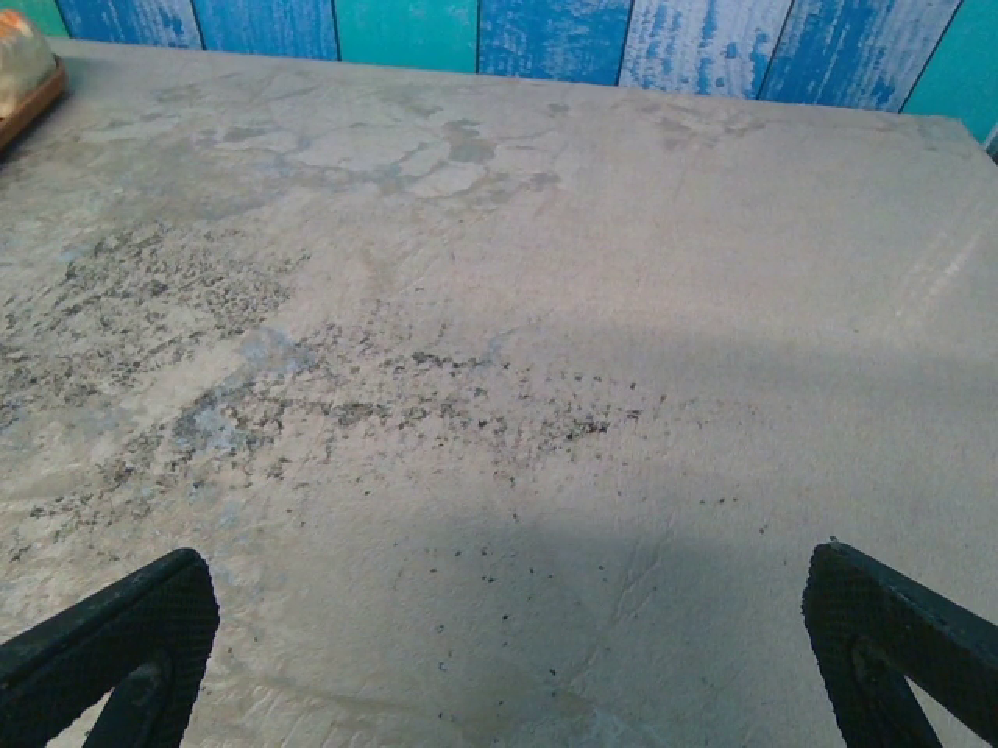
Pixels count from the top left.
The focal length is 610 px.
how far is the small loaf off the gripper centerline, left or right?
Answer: 10.1 inches left
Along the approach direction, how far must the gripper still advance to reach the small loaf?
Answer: 11.2 inches
